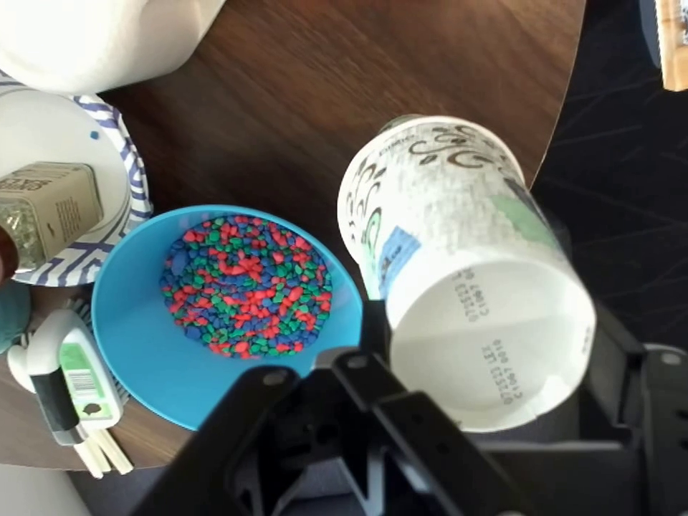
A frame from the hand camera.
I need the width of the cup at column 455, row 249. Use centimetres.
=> Around 5.6 centimetres, I'd say.
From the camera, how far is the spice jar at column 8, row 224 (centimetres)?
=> Roughly 28.0 centimetres from the viewpoint.
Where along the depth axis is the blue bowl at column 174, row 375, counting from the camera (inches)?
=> Maybe 14.9 inches.
